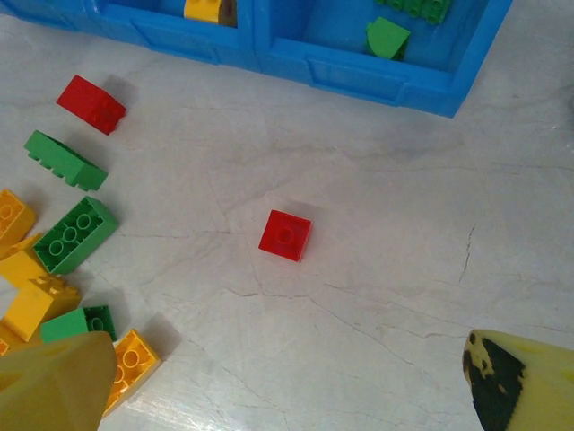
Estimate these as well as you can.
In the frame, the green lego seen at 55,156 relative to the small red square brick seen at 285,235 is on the left.
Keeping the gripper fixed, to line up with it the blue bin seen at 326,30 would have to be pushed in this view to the left.
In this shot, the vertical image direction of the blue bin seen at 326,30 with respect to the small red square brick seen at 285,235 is up.
